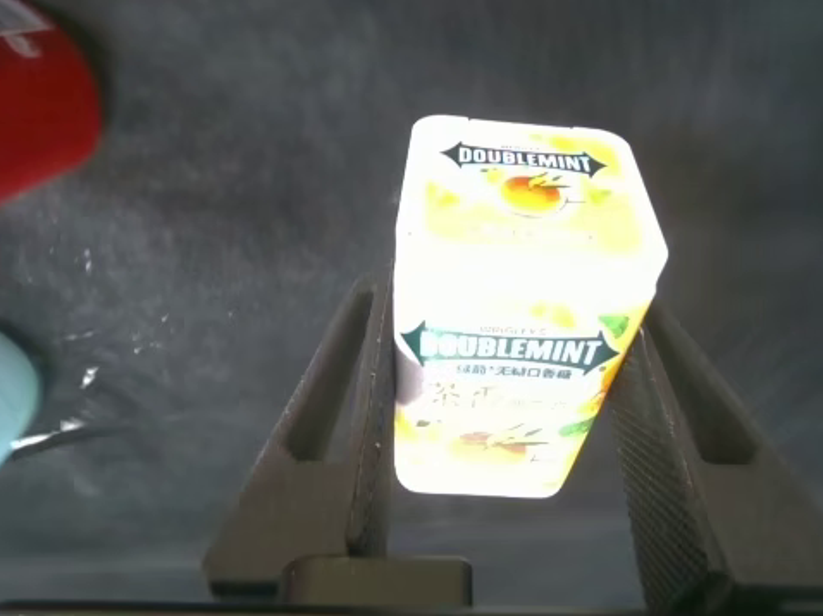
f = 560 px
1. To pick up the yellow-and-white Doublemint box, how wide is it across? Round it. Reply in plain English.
The width across the yellow-and-white Doublemint box works out to 4 centimeters.
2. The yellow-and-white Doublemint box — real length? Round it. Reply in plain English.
The actual length of the yellow-and-white Doublemint box is close to 8 centimeters.
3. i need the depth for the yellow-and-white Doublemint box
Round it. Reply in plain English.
The yellow-and-white Doublemint box appears at a camera distance of 8 centimeters.
